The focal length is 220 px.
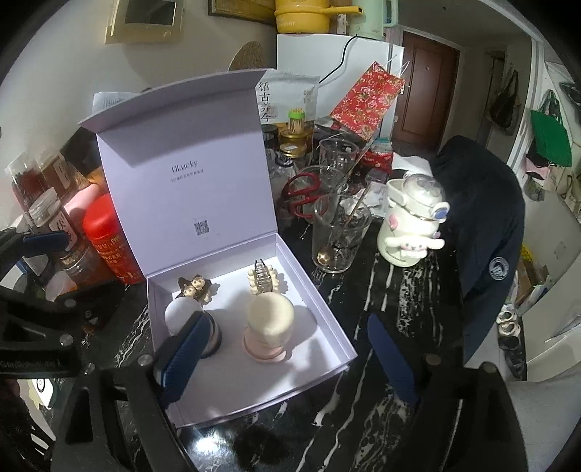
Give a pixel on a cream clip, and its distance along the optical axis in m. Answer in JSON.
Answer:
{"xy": [262, 280], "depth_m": 0.321}

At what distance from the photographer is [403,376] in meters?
0.073

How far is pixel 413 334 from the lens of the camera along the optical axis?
0.296 m

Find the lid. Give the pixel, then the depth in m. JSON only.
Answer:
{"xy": [185, 189], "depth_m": 0.268}

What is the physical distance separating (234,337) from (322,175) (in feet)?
1.076

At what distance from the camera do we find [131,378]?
6.0cm

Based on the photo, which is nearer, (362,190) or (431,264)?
(431,264)

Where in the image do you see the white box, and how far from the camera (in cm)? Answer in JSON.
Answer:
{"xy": [327, 338], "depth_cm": 29.4}

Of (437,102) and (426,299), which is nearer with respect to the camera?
(426,299)

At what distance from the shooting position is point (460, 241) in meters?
0.399

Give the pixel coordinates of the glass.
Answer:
(341,236)

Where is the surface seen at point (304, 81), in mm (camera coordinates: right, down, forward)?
(45, -466, 482)

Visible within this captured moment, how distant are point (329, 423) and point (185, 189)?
1.180 feet

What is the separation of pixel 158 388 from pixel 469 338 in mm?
677

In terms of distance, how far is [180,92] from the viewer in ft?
0.611

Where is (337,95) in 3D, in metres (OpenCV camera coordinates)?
(0.200, -0.633, 0.729)

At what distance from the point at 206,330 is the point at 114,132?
0.275m

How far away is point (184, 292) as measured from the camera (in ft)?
0.974

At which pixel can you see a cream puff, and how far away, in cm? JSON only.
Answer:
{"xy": [271, 316], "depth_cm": 22.7}

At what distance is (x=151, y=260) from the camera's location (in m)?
0.286

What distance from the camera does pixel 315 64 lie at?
2.165 feet

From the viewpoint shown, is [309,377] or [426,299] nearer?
[309,377]
